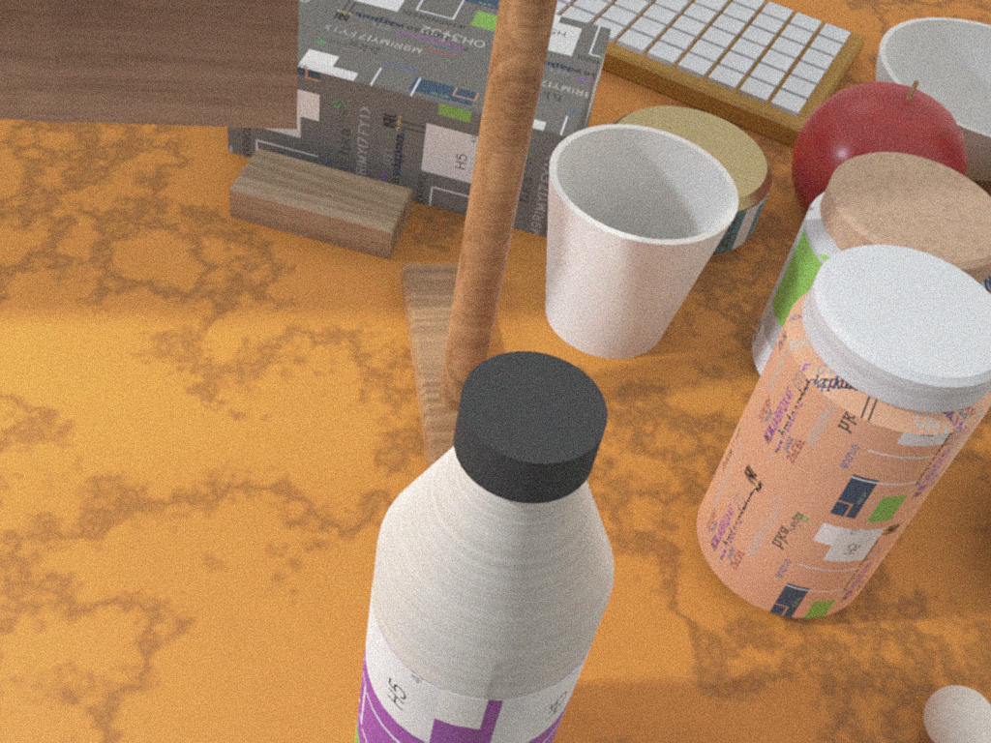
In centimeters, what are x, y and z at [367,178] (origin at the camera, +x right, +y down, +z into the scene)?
(-6.0, -9.0, 52.3)

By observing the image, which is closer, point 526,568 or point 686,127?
point 526,568

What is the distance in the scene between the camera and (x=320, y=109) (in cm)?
51.8

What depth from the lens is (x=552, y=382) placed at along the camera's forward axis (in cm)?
23.0

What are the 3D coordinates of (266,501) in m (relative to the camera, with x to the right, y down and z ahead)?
(-0.085, 0.048, 0.413)

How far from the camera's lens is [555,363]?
0.766ft

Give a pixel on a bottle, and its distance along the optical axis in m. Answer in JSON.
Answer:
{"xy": [492, 566], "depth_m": 0.235}

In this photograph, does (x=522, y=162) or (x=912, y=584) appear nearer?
(x=522, y=162)

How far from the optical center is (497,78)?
0.33 metres

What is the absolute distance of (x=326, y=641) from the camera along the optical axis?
0.38 m

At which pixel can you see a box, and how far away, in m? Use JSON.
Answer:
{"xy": [423, 97], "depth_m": 0.501}

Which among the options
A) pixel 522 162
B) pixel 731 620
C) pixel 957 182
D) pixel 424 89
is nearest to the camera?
pixel 522 162

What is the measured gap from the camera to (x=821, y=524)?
1.197 ft

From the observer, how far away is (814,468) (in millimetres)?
351

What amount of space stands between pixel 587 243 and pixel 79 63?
0.20 meters

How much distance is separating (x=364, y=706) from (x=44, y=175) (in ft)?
1.09

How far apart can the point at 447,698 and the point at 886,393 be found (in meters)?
0.16

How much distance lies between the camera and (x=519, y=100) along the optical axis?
0.34m

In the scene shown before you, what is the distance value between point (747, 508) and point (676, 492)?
0.203ft
